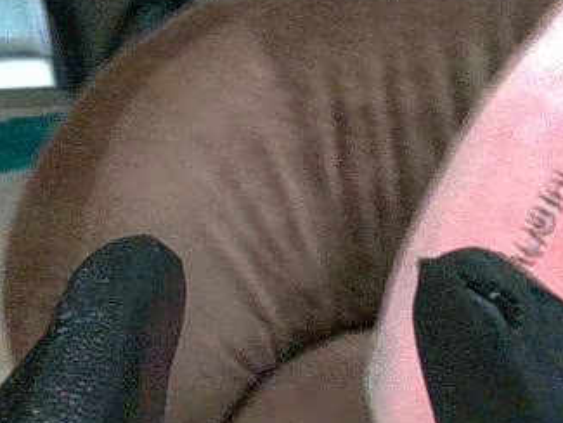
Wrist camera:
Prompt: Compute the depth of the spot at column 321, row 363 in camera coordinates. [meters]
Response: roughly 0.746 meters

Prompt: Tell me how far it is between the spot at column 321, row 363 and the spot at column 168, row 229. [meters]
Response: roughly 0.239 meters

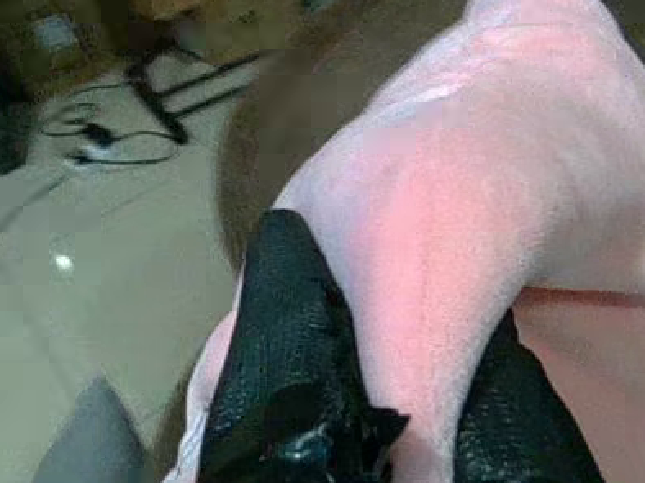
Prompt: Compute the depth of the spot at column 63, row 459 in camera coordinates. [meters]
Response: roughly 0.650 meters

Prompt: Tell me how far it is between the spot at column 346, row 311 and the spot at column 478, row 5. [meters]
Response: roughly 0.147 meters

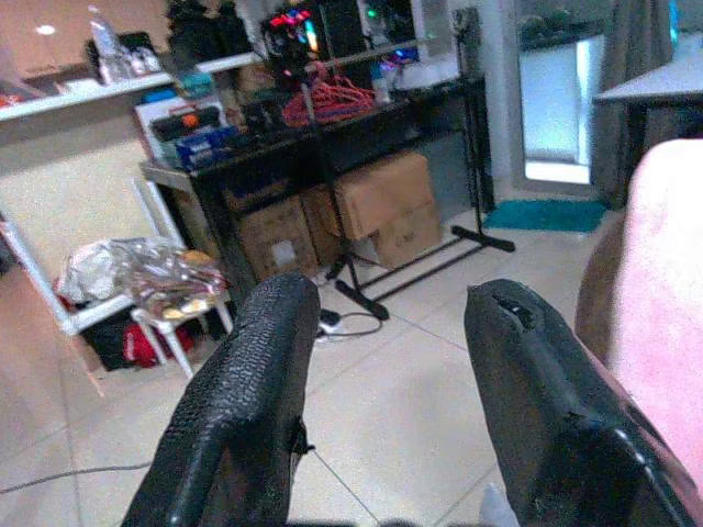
Prompt: Compute the depth of the spot at column 252, row 388 in camera coordinates. [meters]
Response: roughly 0.061 meters

Prompt: Tell me how far it is between the spot at column 231, row 348 and the spot at column 292, row 313. [meters]
Response: roughly 0.013 meters

